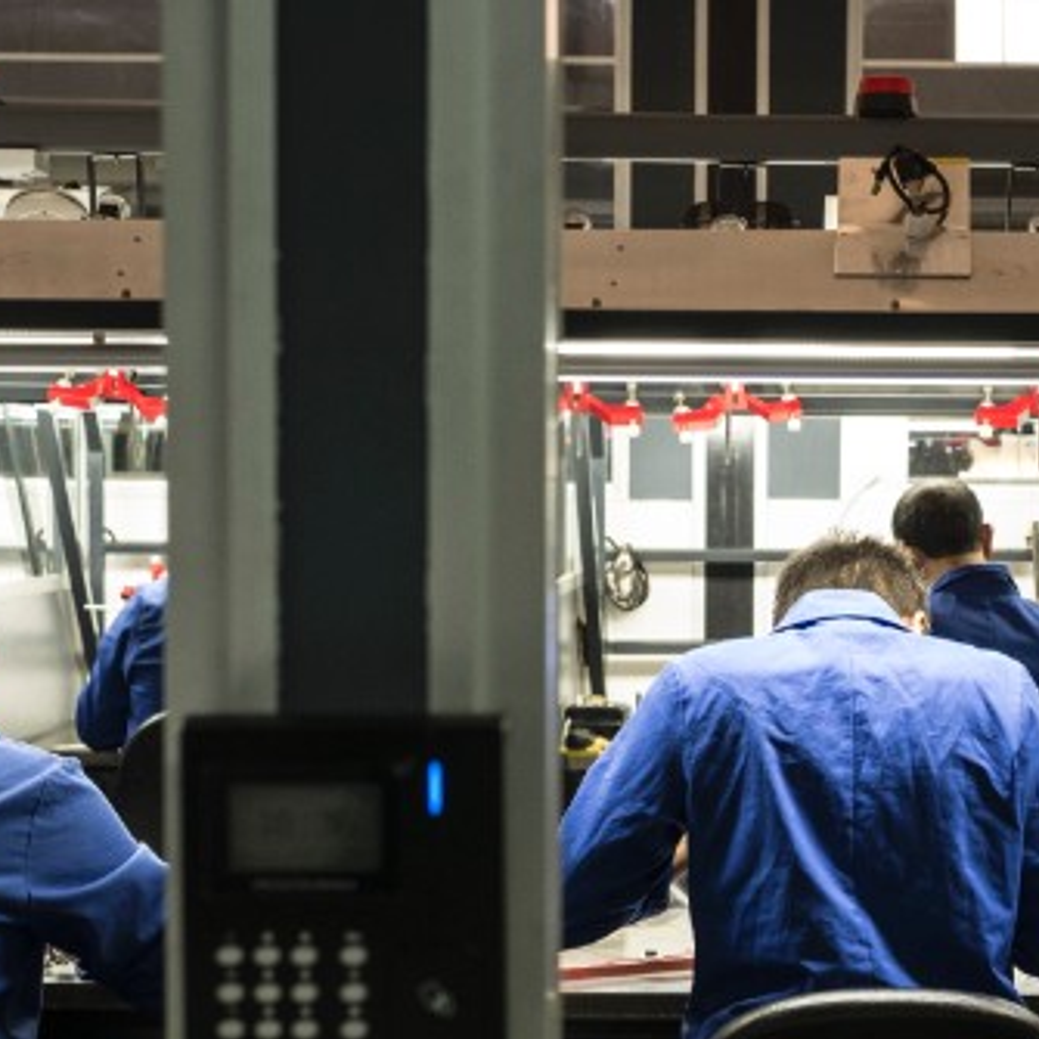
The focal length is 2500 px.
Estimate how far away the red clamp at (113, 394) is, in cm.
518.0
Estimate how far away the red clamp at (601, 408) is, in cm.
555.5
